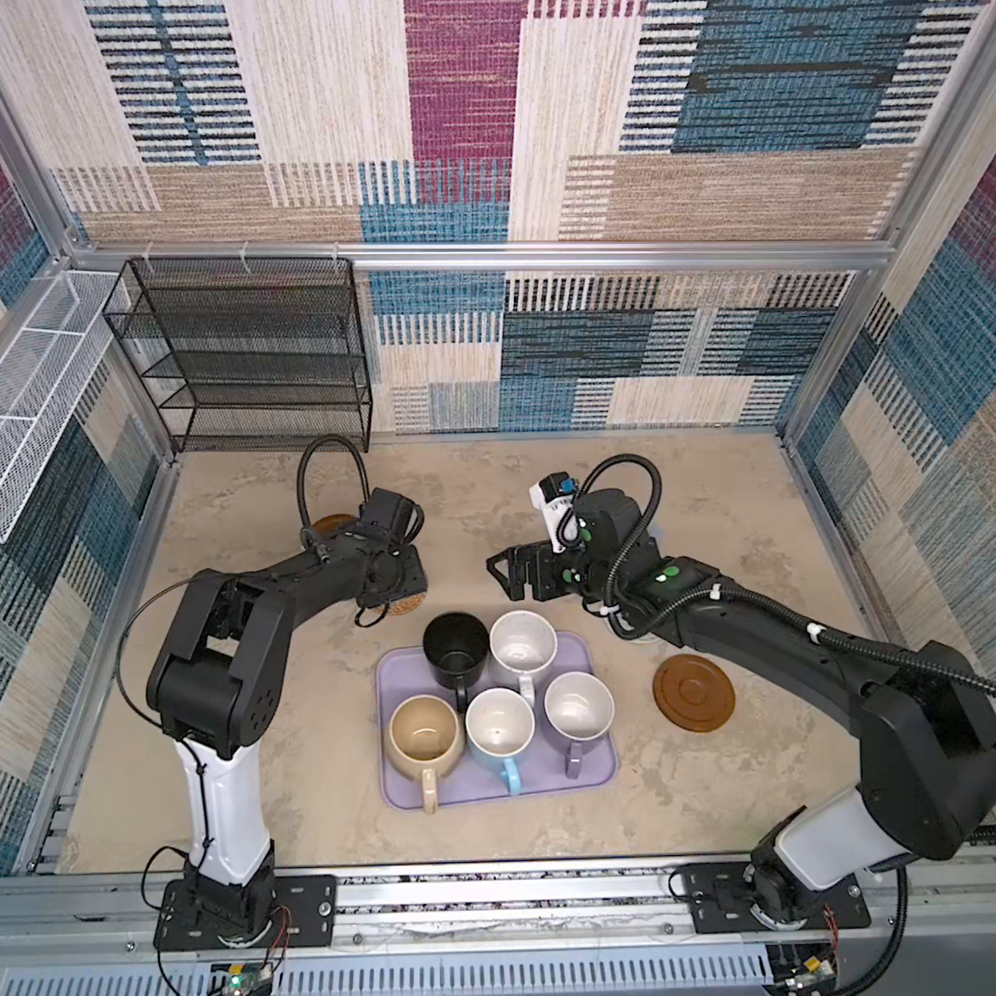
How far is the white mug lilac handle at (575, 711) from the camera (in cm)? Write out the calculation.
Opposite edges: (554, 747), (596, 675)
Actual size: about 10.6 cm
Size in the image = sqrt((596 - 554)^2 + (747 - 675)^2) = 83 px
Focal length: about 650 px
Distance = focal length * actual size / size in the image = 650 * 10.6 / 83 = 83.0 cm
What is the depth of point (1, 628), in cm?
81.4
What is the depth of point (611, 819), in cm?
81.6
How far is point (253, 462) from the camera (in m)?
1.197
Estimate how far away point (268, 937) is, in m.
0.729
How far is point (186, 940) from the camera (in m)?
0.730
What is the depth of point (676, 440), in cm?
122.6
